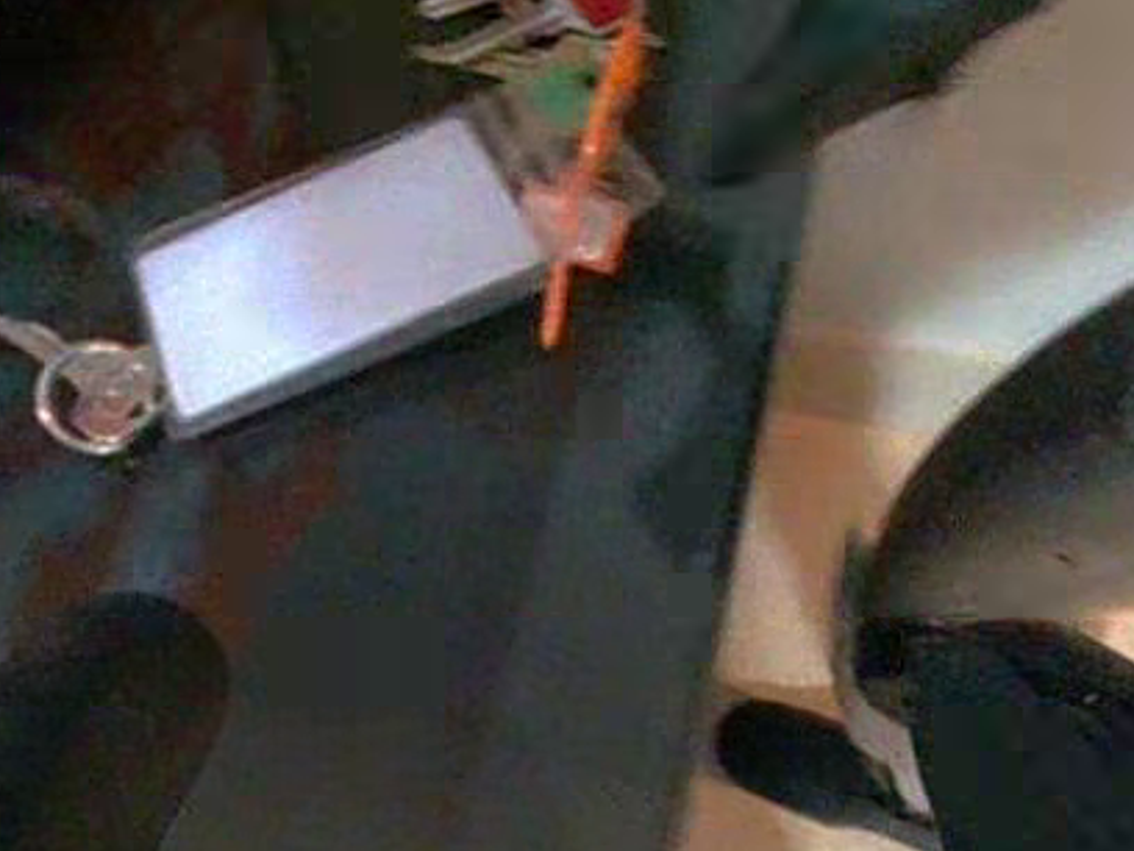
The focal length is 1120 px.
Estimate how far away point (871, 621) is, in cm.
43.1
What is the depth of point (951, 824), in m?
0.092
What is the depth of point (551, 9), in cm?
26.0
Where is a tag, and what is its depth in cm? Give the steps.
Location: (348, 265)
Opposite edges: (152, 344), (514, 194)
Apparent span = √((514 - 152)² + (344 - 194)²) = 392 px
Actual span ≈ 8.5 cm
Distance from the camera = focal length · actual span / apparent span = 1120 · 8.5 / 392 = 24.3 cm
